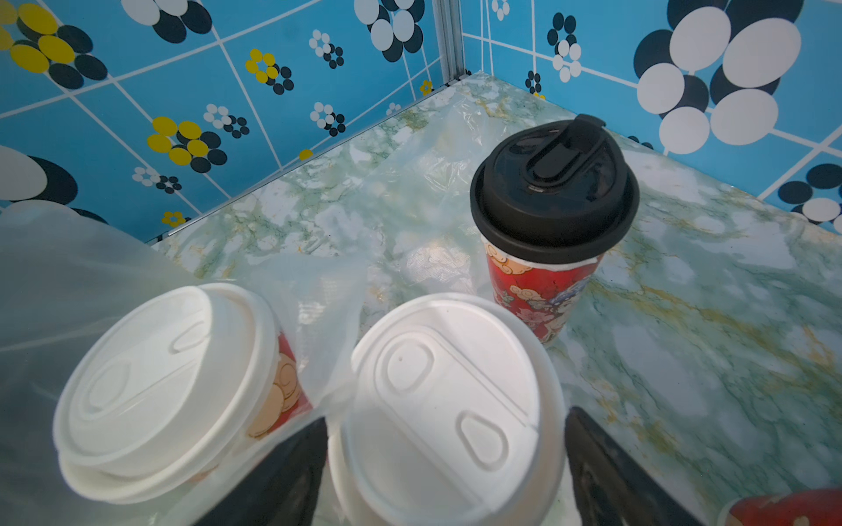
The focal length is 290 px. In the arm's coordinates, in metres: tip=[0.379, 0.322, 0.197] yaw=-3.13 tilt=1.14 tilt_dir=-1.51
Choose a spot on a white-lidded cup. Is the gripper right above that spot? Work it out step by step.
White-lidded cup: at (445, 450)
Spot straight below the gripper: (440, 426)
Error right in the picture ≈ 0.002 m
Error up in the picture ≈ -0.007 m
Picture right, in the arm's axes = (cos(yaw), sin(yaw)) = (cos(-3.13), sin(-3.13)) = (-1.000, -0.012)
Picture up, in the arm's axes = (-sin(yaw), cos(yaw)) = (0.012, -1.000)
Move = error right · picture right + error up · picture up = 0.002 · (-1.000, -0.012) + (-0.007) · (0.012, -1.000) = (-0.002, 0.007) m
Goal = tip + move = (0.379, 0.322) + (-0.002, 0.007) = (0.377, 0.329) m
Distance to move = √((-0.002)² + 0.007²) = 0.007 m
Lined up (within 0.02 m)? 0.007 < 0.02, so yes
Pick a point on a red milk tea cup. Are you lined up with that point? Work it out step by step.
Red milk tea cup: at (554, 187)
Spot straight below the gripper: (440, 426)
Error right in the picture ≈ 0.058 m
Error up in the picture ≈ 0.100 m
Picture right, in the arm's axes = (cos(yaw), sin(yaw)) = (cos(-3.13), sin(-3.13)) = (-1.000, -0.012)
Picture up, in the arm's axes = (-sin(yaw), cos(yaw)) = (0.012, -1.000)
Move = error right · picture right + error up · picture up = 0.058 · (-1.000, -0.012) + 0.100 · (0.012, -1.000) = (-0.057, -0.101) m
Goal = tip + move = (0.379, 0.322) + (-0.057, -0.101) = (0.322, 0.221) m
Distance to move = √((-0.057)² + (-0.101)²) = 0.116 m
Lined up (within 0.02 m)? 0.116 ≥ 0.02, so no
